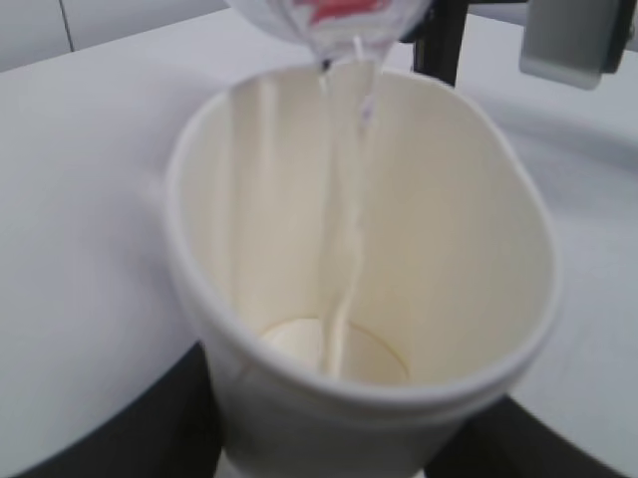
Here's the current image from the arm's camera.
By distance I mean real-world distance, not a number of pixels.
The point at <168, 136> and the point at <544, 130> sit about 10.0 inches from each other.
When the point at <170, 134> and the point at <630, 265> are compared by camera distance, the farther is the point at <170, 134>.
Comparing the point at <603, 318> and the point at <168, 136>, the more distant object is the point at <168, 136>.
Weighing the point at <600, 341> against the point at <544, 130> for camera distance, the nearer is the point at <600, 341>.
